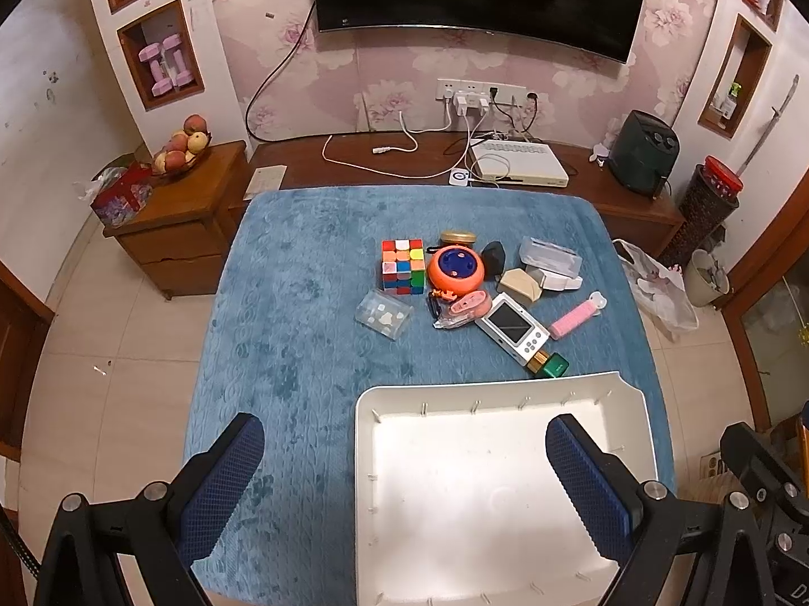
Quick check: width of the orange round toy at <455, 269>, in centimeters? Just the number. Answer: 7.5
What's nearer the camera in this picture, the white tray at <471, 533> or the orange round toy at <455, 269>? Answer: white tray
